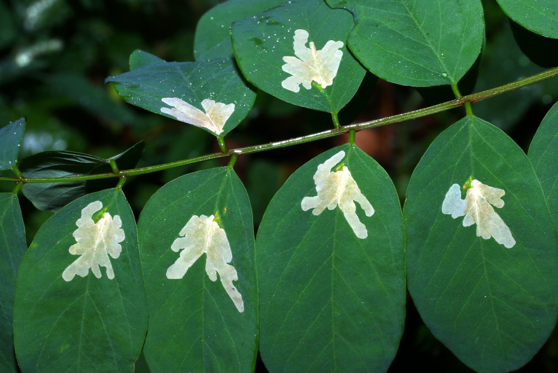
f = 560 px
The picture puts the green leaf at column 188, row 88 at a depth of 0.099 meters.
